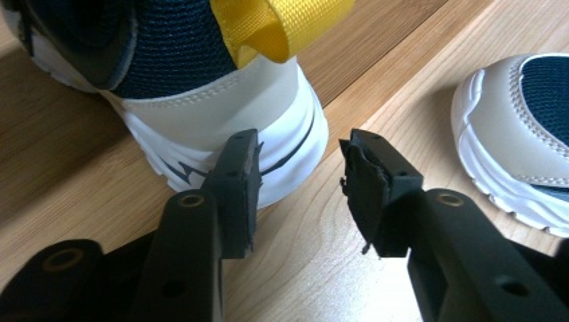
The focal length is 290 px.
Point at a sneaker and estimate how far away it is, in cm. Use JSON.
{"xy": [510, 102], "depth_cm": 12.8}
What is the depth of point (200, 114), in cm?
9.6
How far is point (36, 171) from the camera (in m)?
0.141
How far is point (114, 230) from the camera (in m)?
0.134
